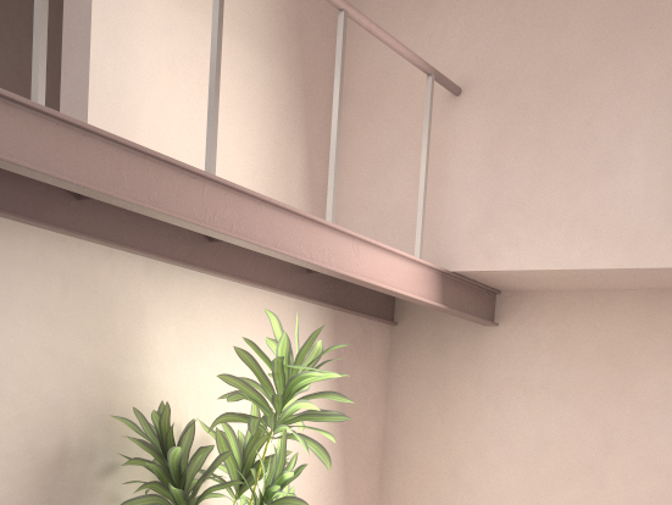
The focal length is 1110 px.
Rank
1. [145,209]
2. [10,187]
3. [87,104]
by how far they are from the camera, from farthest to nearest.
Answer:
[87,104] → [10,187] → [145,209]

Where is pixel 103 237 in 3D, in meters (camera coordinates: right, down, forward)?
(-0.99, -0.05, 4.99)

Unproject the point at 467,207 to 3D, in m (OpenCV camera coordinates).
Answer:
(0.71, -0.23, 6.26)

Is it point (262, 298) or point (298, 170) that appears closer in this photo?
point (262, 298)

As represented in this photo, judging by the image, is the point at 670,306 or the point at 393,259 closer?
the point at 393,259

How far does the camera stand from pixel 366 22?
5.56 m

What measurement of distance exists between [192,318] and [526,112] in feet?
6.88

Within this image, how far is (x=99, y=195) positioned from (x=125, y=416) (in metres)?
1.38

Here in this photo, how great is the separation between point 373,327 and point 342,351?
1.31ft

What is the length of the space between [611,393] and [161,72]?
2.93 meters

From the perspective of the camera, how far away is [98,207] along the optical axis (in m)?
4.98

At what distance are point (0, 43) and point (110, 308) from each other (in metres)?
2.63

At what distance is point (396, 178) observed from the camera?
652cm

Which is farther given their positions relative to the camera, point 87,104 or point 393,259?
point 393,259

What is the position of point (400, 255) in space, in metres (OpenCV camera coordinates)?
(0.33, 0.02, 5.77)

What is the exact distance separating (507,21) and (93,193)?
3.09m

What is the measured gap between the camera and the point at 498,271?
612 centimetres

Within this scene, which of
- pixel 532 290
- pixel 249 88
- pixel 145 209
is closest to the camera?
pixel 145 209

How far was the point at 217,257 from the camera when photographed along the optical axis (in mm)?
5655

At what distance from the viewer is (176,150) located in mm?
5617

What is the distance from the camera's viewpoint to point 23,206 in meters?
4.62

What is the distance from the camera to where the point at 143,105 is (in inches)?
214

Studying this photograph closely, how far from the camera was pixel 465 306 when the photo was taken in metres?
6.44
